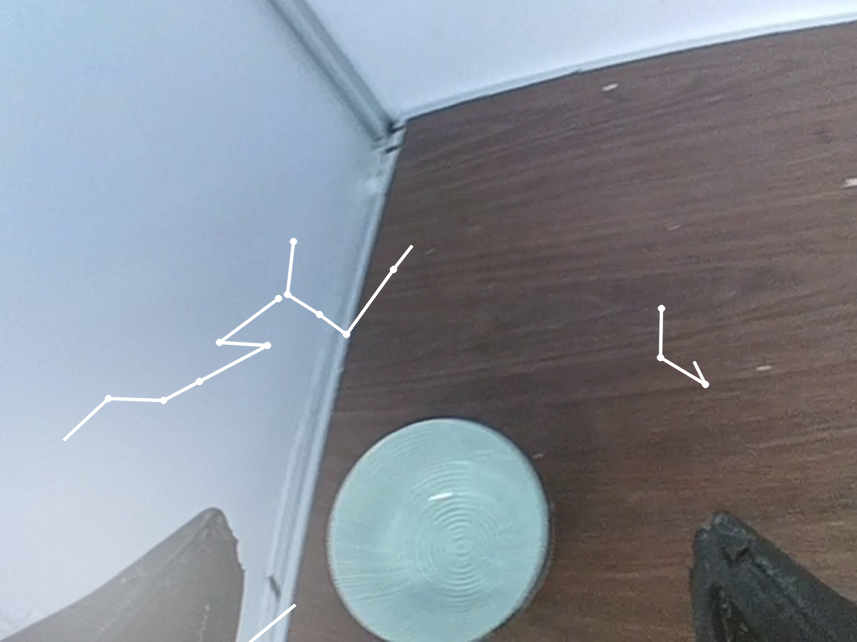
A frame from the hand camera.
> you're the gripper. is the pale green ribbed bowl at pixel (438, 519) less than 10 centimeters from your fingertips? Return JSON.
{"answer": false}
